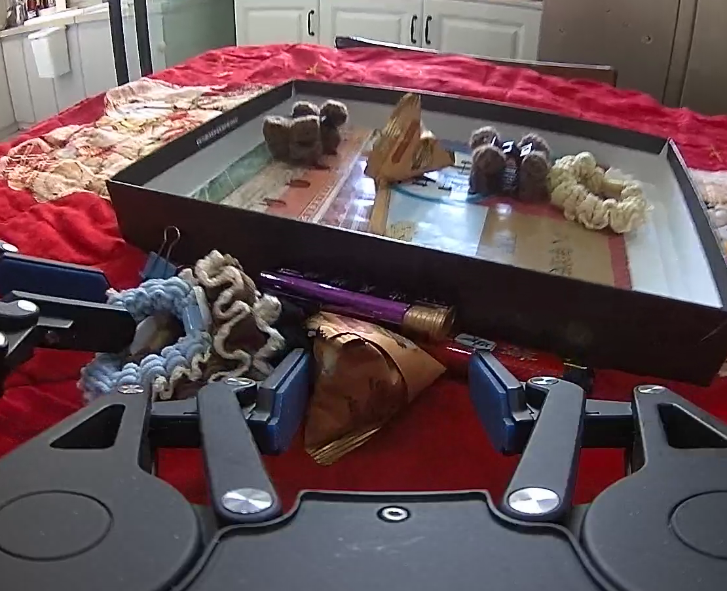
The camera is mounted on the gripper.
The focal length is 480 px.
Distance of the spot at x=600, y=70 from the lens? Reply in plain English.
The depth is 57.7 cm.

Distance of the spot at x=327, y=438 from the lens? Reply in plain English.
The depth is 16.0 cm.

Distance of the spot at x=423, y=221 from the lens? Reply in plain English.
The depth is 26.9 cm.

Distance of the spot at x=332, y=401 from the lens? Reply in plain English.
The depth is 15.6 cm.

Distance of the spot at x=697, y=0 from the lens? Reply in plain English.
The depth is 90.6 cm.

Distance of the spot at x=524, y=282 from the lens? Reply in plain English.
The depth is 17.5 cm.

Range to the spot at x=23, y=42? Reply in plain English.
That's 233.2 cm.

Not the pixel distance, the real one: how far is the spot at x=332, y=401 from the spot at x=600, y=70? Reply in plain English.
About 64.5 cm.

